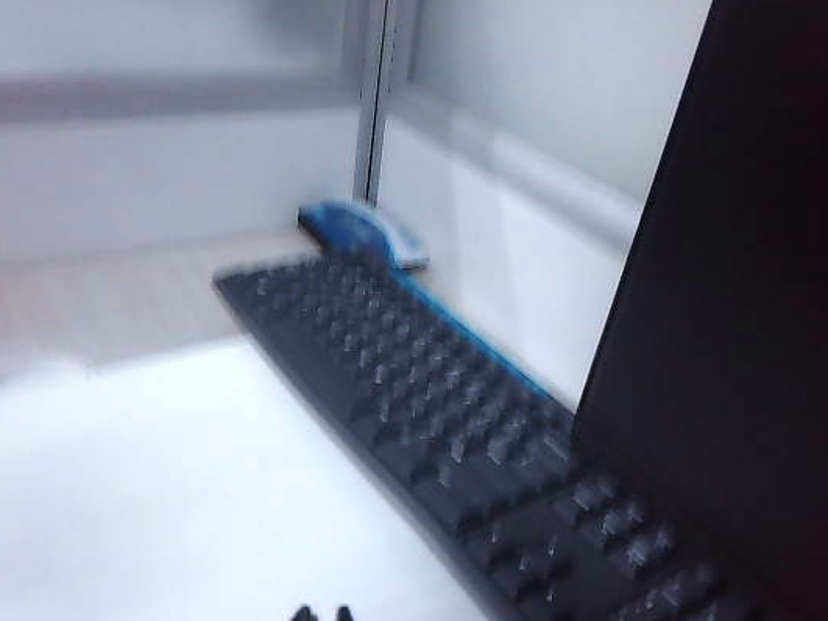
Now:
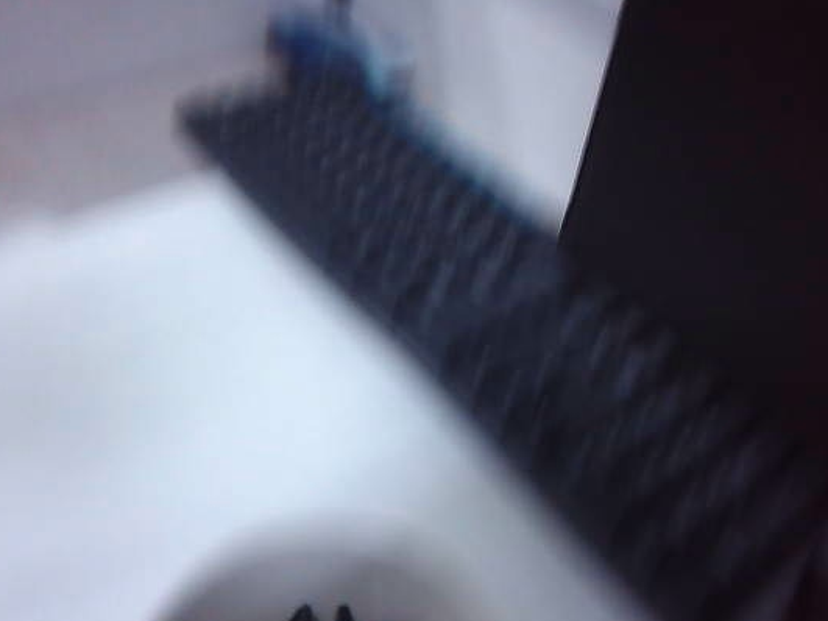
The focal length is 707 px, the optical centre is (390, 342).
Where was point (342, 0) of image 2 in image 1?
[367, 200]
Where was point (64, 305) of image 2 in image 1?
[88, 452]
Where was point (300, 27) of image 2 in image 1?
[328, 219]
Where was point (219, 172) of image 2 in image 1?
[249, 340]
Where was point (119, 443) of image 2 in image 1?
[124, 599]
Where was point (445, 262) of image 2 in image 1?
[457, 446]
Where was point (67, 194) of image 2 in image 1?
[98, 345]
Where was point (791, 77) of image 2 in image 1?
[784, 325]
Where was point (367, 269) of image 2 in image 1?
[383, 445]
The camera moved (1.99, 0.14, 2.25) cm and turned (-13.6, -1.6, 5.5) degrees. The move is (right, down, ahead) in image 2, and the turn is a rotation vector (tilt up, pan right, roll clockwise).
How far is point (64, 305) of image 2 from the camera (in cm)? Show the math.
In image 1: (88, 452)
Lens distortion: small
With the camera's turn undone = (88, 452) rotated by (13.6, 1.6, -5.5) degrees = (118, 310)
Shift in x = 118 - 64 = 54 px
Pixels from centre = 118 - 390 = -272 px
Depth = (focal length * move right - pixels from centre * move ahead) / shift = (707 * 1.99 - (-272) * 2.25) / 54 = (1406.93 - (-612)) / 54 = 2018.93 / 54 = 37.4 cm
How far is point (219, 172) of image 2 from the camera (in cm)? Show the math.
In image 1: (249, 340)
Lens distortion: small
With the camera's turn undone = (249, 340) rotated by (13.6, 1.6, -5.5) degrees = (258, 183)
Shift in x = 258 - 219 = 39 px
Pixels from centre = 258 - 390 = -132 px
Depth = (focal length * move right - pixels from centre * move ahead) / shift = (707 * 1.99 - (-132) * 2.25) / 39 = (1406.93 - (-297)) / 39 = 1703.93 / 39 = 43.7 cm
